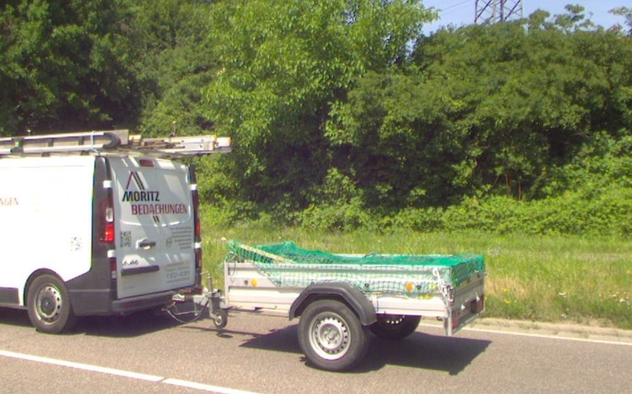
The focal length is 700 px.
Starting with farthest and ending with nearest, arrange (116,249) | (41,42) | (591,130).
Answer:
1. (41,42)
2. (591,130)
3. (116,249)

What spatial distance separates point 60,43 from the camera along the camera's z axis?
23.1 m

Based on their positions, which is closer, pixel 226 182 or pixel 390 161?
pixel 390 161

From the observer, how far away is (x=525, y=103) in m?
17.8

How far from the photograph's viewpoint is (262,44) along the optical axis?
1848cm

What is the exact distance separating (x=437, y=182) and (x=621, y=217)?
14.2ft

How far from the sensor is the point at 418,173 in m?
18.7

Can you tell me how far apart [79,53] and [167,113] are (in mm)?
3844

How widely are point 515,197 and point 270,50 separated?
7.24 metres

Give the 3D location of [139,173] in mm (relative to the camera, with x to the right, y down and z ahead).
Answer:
(-1957, -255, 7609)

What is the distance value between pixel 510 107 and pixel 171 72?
14.9 meters

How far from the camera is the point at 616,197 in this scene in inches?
661

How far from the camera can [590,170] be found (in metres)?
18.8

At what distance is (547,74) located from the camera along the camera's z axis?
18.4 metres

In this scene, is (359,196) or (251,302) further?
(359,196)

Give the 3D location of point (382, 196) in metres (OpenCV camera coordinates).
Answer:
(1.70, -0.01, 19.06)

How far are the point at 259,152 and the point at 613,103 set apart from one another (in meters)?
9.76

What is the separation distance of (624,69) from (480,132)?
397 centimetres

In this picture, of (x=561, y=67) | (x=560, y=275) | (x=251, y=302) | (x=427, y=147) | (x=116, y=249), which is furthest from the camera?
(x=427, y=147)

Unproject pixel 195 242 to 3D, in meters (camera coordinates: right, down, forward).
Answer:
(-1.50, 0.54, 8.54)

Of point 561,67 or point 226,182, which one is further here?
point 226,182

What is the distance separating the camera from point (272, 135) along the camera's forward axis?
19560 mm

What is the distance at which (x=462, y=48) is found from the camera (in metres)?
19.9
